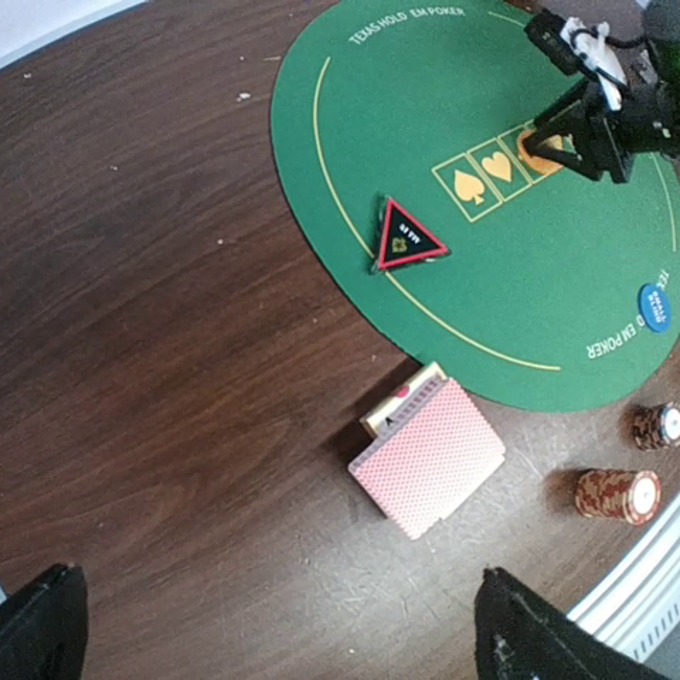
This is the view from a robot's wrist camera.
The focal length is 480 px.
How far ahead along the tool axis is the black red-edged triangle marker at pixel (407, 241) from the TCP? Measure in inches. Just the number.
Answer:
11.2
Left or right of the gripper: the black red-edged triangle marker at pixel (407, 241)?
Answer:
right
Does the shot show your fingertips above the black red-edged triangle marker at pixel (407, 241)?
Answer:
no
